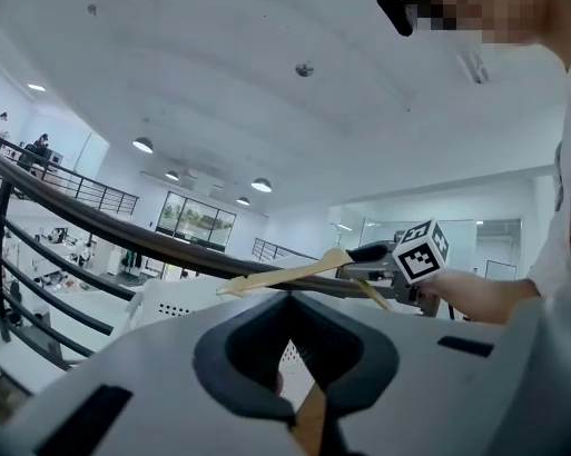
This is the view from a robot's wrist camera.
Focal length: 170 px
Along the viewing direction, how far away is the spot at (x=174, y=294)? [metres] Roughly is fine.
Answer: 0.4 m
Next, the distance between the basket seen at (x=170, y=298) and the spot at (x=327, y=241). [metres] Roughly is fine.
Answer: 3.5 m
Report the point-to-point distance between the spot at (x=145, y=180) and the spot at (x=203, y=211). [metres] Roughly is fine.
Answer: 2.8 m
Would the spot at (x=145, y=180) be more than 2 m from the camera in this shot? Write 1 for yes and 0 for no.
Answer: 1
